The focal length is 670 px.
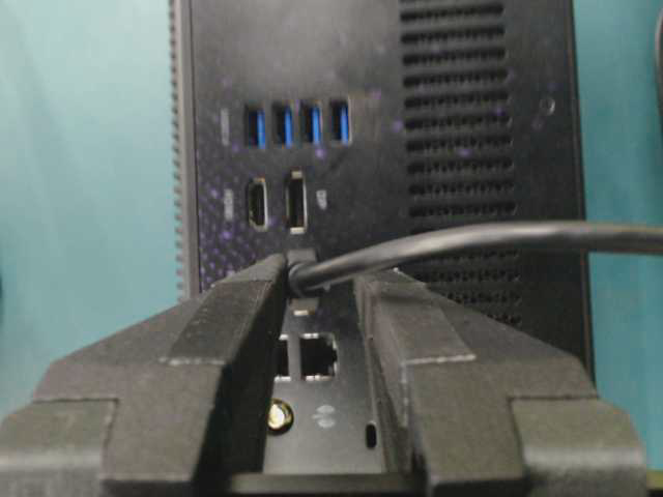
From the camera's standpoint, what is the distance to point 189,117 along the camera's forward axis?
0.199 meters

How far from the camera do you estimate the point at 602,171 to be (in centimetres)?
36.5

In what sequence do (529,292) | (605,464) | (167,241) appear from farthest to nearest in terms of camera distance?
(167,241) > (529,292) > (605,464)

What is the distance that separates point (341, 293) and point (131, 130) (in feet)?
0.809

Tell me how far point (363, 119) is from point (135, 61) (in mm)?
245

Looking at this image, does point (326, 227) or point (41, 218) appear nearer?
point (326, 227)

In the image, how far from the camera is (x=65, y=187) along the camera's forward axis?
39.6 cm

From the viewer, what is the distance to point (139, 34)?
39.1 centimetres

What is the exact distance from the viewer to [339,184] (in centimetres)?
19.3

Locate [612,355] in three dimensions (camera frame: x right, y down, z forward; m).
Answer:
(0.150, 0.051, 0.354)

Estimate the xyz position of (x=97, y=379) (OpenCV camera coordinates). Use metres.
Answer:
(-0.029, 0.015, 0.085)

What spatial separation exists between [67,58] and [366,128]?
0.275 m

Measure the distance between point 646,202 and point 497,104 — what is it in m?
0.215

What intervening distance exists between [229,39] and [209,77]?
0.040 ft

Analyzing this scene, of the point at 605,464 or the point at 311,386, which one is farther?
the point at 311,386

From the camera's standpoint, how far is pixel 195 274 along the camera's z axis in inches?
7.78

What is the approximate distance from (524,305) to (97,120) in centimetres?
29.6

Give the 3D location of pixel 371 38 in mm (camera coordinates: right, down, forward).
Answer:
(12, -63, 192)

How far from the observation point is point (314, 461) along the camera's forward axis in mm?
193

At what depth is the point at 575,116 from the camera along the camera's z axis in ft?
0.609

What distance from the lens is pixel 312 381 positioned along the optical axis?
0.193 m

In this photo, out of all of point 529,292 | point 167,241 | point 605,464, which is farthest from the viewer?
point 167,241
